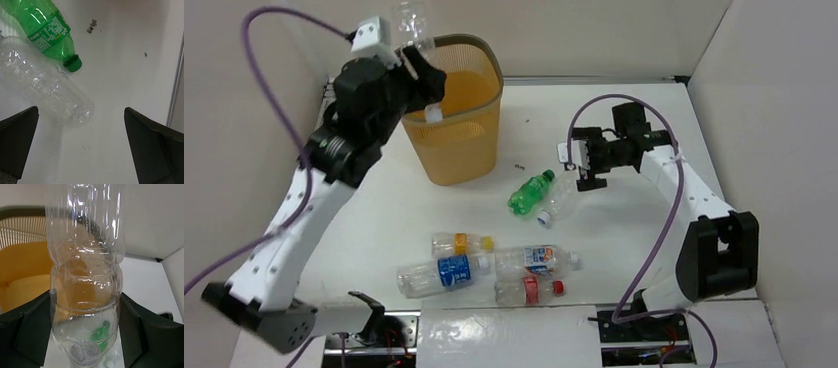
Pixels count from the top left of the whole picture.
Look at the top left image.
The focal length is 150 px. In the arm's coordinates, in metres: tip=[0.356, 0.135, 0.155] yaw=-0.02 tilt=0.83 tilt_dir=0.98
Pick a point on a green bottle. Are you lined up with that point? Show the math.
Green bottle: pixel (46, 25)
Going straight down, the gripper lands at: (43, 88)
Offset right in the picture ≈ -0.005 m
Offset up in the picture ≈ 0.095 m
Picture right, in the arm's axes = (cos(yaw), sin(yaw)) = (cos(-0.02), sin(-0.02)) = (1.000, -0.020)
Picture up, in the arm's axes = (-sin(yaw), cos(yaw)) = (0.020, 1.000)
Move = offset right · picture right + offset up · picture up = -0.005 · (1.000, -0.020) + 0.095 · (0.020, 1.000) = (-0.003, 0.095) m
Target = tip + move = (0.356, 0.135) + (-0.003, 0.095) = (0.353, 0.230) m
Distance to move = √((-0.003)² + 0.095²) = 0.095 m
Lined up (within 0.02 m)? 0.095 ≥ 0.02, so no
